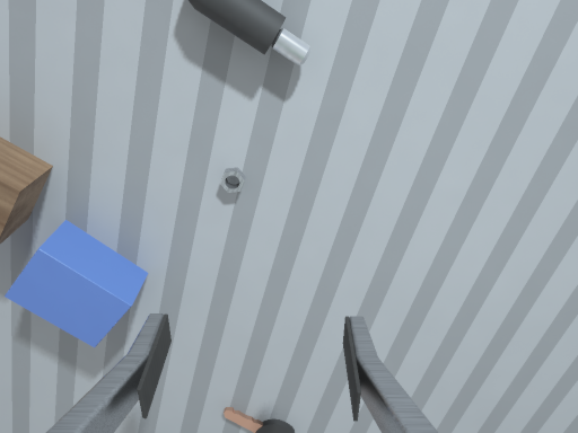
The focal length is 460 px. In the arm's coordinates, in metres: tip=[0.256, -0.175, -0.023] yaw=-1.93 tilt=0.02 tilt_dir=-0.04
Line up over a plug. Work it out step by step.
Plug: pixel (255, 26)
Spot straight below the gripper: (266, 235)
Error right in the image: about -0.003 m
Error up in the image: about 0.093 m
Image right, in the arm's axes = (cos(yaw), sin(yaw)) = (cos(-1.93), sin(-1.93)) = (-0.352, -0.936)
Image up, in the arm's axes = (-sin(yaw), cos(yaw)) = (0.936, -0.352)
Move = error right * image right + error up * image up = -0.003 * (-0.352, -0.936) + 0.093 * (0.936, -0.352) = (0.088, -0.030) m
New position = tip + move = (0.256, -0.175) + (0.088, -0.030) = (0.344, -0.205) m
Distance to move = sqrt(0.088^2 + (-0.030)^2) = 0.093 m
Lined up before the move (within 0.02 m)? 0.093 >= 0.02, so no
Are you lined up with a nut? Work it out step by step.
Nut: pixel (231, 186)
Spot straight below the gripper: (266, 235)
Error right in the image: about -0.015 m
Error up in the image: about 0.026 m
Image right, in the arm's axes = (cos(yaw), sin(yaw)) = (cos(-1.93), sin(-1.93)) = (-0.352, -0.936)
Image up, in the arm's axes = (-sin(yaw), cos(yaw)) = (0.936, -0.352)
Move = error right * image right + error up * image up = -0.015 * (-0.352, -0.936) + 0.026 * (0.936, -0.352) = (0.030, 0.005) m
New position = tip + move = (0.256, -0.175) + (0.030, 0.005) = (0.286, -0.170) m
Distance to move = sqrt(0.030^2 + 0.005^2) = 0.030 m
Lined up (within 0.02 m)? 0.030 >= 0.02, so no
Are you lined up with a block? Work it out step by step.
Block: pixel (78, 284)
Spot straight below the gripper: (266, 235)
Error right in the image: about -0.081 m
Error up in the image: about -0.011 m
Image right, in the arm's axes = (cos(yaw), sin(yaw)) = (cos(-1.93), sin(-1.93)) = (-0.352, -0.936)
Image up, in the arm's axes = (-sin(yaw), cos(yaw)) = (0.936, -0.352)
Move = error right * image right + error up * image up = -0.081 * (-0.352, -0.936) + (-0.011) * (0.936, -0.352) = (0.018, 0.080) m
New position = tip + move = (0.256, -0.175) + (0.018, 0.080) = (0.274, -0.095) m
Distance to move = sqrt(0.018^2 + 0.080^2) = 0.082 m
Lined up (within 0.02 m)? 0.082 >= 0.02, so no
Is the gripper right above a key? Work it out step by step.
Key: pixel (256, 423)
Spot straight below the gripper: (266, 235)
Error right in the image: about -0.007 m
Error up in the image: about -0.127 m
Image right, in the arm's axes = (cos(yaw), sin(yaw)) = (cos(-1.93), sin(-1.93)) = (-0.352, -0.936)
Image up, in the arm's axes = (-sin(yaw), cos(yaw)) = (0.936, -0.352)
Move = error right * image right + error up * image up = -0.007 * (-0.352, -0.936) + (-0.127) * (0.936, -0.352) = (-0.116, 0.051) m
New position = tip + move = (0.256, -0.175) + (-0.116, 0.051) = (0.140, -0.124) m
Distance to move = sqrt((-0.116)^2 + 0.051^2) = 0.127 m
Lined up (within 0.02 m)? 0.127 >= 0.02, so no
